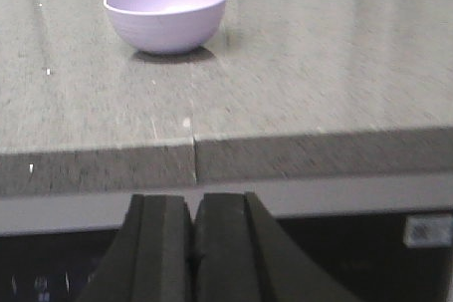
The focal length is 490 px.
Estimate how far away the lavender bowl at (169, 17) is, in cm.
51.2
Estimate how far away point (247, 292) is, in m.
0.083
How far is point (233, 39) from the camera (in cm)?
58.1
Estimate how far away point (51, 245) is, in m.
0.429
